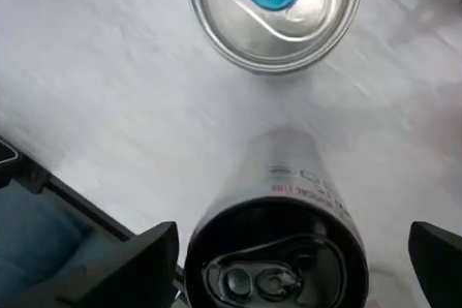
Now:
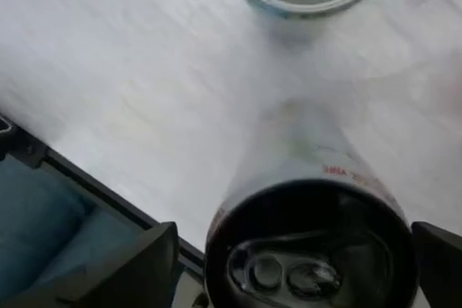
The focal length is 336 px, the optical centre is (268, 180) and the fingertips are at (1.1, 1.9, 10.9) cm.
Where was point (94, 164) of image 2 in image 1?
[91, 191]
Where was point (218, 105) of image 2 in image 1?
[209, 137]
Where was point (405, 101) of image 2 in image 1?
[382, 133]
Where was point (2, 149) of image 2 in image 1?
[8, 176]
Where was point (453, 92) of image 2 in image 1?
[425, 126]
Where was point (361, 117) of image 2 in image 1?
[342, 147]
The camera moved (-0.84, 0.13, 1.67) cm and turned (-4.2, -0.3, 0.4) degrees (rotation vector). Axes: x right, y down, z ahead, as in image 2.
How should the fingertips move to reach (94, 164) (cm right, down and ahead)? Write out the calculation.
Same point in image 1: (91, 191)
Lens distortion: small
Without the rotation = (91, 191) rotated by (4.2, 0.3, -0.4) degrees = (93, 168)
Parallax in y = 168 - 164 = 4 px, too small to triangulate
Depth by eye ≈ 25.1 cm
Right of the camera = (x - centre x) × depth / focal length = (94 - 268) × 25.1 / 336 = -13.0 cm
Down from the camera = (y - centre y) × depth / focal length = (164 - 180) × 25.1 / 336 = -1.2 cm
From the fingertips = (right, down, depth) - fingertips = (-13.0, -1.2, 25.1) - (1.1, 1.9, 10.9) = (-14.1, -3.1, 14.2) cm
Between the fingers? no
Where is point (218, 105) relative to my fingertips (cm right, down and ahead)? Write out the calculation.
Same point in image 1: (209, 137)
Lens distortion: small
Without the rotation = (209, 137) rotated by (4.2, 0.3, -0.4) degrees = (210, 112)
Parallax in x = 210 - 218 = -8 px, too small to triangulate
Depth by eye ≈ 22.9 cm
Right of the camera = (x - centre x) × depth / focal length = (218 - 268) × 22.9 / 336 = -3.4 cm
Down from the camera = (y - centre y) × depth / focal length = (105 - 180) × 22.9 / 336 = -5.1 cm
From the fingertips = (right, down, depth) - fingertips = (-3.4, -5.1, 22.9) - (1.1, 1.9, 10.9) = (-4.5, -7.0, 12.0) cm
Between the fingers? no
